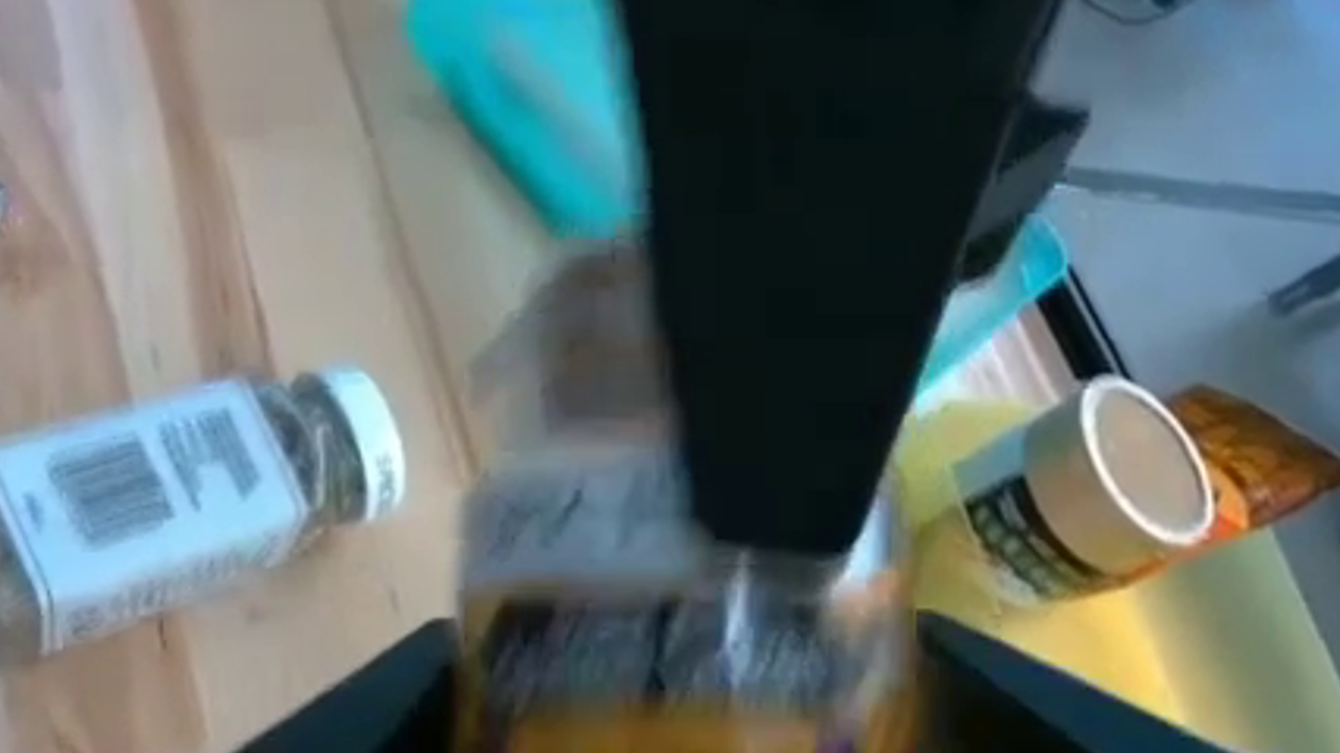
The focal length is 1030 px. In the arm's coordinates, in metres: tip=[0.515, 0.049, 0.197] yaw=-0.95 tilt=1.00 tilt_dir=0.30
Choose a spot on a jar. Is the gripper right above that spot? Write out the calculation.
Jar: at (679, 720)
Where the gripper would land: (711, 670)
Error right in the image ≈ -0.017 m
Error up in the image ≈ -0.016 m
Image right, in the arm's axes = (cos(yaw), sin(yaw)) = (cos(-0.95), sin(-0.95)) = (0.582, -0.813)
Image up, in the arm's axes = (-sin(yaw), cos(yaw)) = (0.813, 0.582)
Move = error right · image right + error up · image up = -0.017 · (0.582, -0.813) + (-0.016) · (0.813, 0.582) = (-0.023, 0.005) m
Target = tip + move = (0.515, 0.049) + (-0.023, 0.005) = (0.492, 0.054) m
Distance to move = √((-0.023)² + 0.005²) = 0.024 m
Lined up (within 0.02 m)? 0.024 ≥ 0.02, so no
